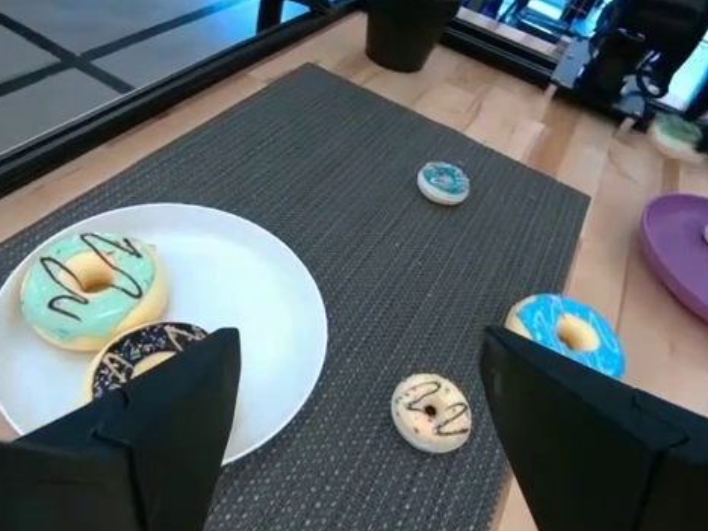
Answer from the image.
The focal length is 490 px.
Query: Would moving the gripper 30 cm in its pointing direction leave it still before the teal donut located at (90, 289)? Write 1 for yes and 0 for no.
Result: 0
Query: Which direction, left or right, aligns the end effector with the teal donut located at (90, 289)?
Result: Relative to the gripper, the teal donut located at (90, 289) is on the left.
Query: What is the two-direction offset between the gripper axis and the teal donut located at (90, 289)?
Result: To center the teal donut located at (90, 289) on the tool axis, the gripper moves 14.3 cm left and 5.2 cm down.
